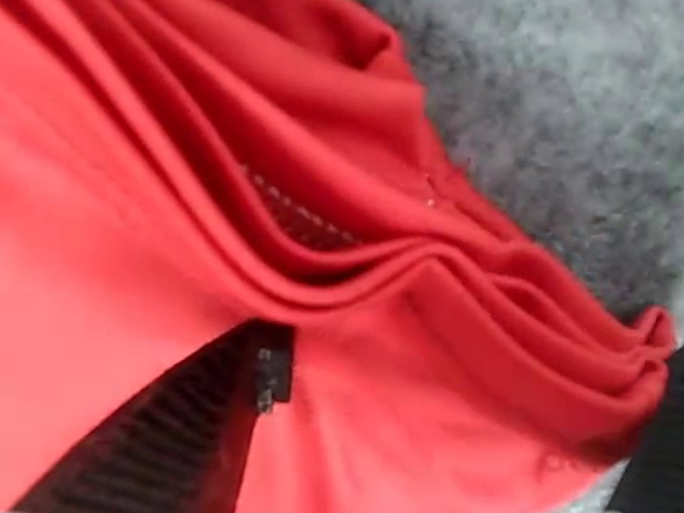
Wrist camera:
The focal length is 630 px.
Operator: Find the real distance, not the image one, between the spot at (569, 177) and the spot at (39, 2). Answer in centimetres. Round it. Answer in JSON.
Robot: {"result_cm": 9}
Operator: Find the real distance, not the image one, between the spot at (355, 103) and the spot at (398, 279). Answer in centimetres. Round it. Answer in JSON.
Robot: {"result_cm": 3}
Operator: Find the real distance, not the image one, between the spot at (522, 79) and the spot at (306, 185). Answer in centimetres. Round it. Answer in JSON.
Robot: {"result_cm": 4}
Operator: distance from camera to the spot at (522, 79)? Answer in centimetres. Round it. Answer in JSON.
Robot: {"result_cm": 10}
